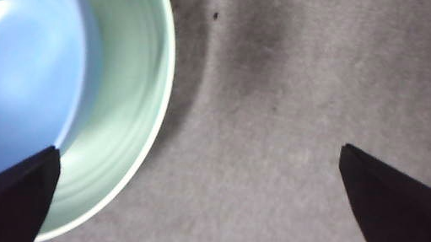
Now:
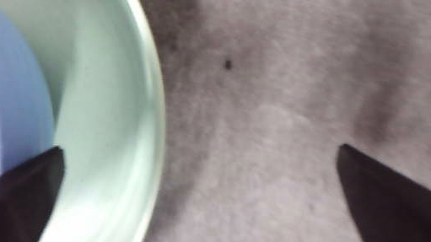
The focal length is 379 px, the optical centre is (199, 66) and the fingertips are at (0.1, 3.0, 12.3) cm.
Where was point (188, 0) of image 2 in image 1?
out of view
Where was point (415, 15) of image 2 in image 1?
out of view
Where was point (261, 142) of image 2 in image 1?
[240, 67]
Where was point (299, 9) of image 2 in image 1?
out of view
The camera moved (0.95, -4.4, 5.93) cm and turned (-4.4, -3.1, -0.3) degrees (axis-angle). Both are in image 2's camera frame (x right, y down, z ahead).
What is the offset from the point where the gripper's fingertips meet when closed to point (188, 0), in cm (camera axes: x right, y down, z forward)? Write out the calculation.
Same point in image 1: out of view, so can't triangulate
Depth ≈ 15.3 cm
Right of the camera = (x - centre x) × depth / focal length = (188 - 199) × 15.3 / 379 = -0.4 cm
Down from the camera = (y - centre y) × depth / focal length = (0 - 66) × 15.3 / 379 = -2.7 cm
Offset = (right, down, depth) - fingertips = (-0.4, -2.7, 15.3) - (0.1, 3.0, 12.3) = (-0.5, -5.7, 3.0) cm
Between the fingers? no
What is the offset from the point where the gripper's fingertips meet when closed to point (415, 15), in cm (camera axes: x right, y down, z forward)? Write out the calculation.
Same point in image 1: out of view, so can't triangulate
Depth ≈ 13.1 cm
Right of the camera = (x - centre x) × depth / focal length = (415 - 199) × 13.1 / 379 = 7.5 cm
Down from the camera = (y - centre y) × depth / focal length = (15 - 66) × 13.1 / 379 = -1.8 cm
Offset = (right, down, depth) - fingertips = (7.5, -1.8, 13.1) - (0.1, 3.0, 12.3) = (7.4, -4.8, 0.8) cm
Between the fingers? no
